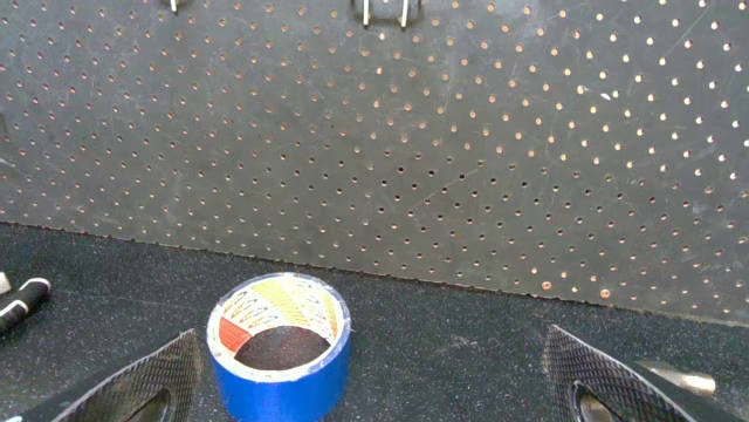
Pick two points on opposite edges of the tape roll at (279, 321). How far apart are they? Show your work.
Physical span ≈ 8.5 cm
Edges: (208, 347), (349, 347)
Apparent span = 349 − 208 = 141 px
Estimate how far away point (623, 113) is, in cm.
28.2
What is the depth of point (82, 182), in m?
0.373
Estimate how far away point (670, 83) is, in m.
0.270
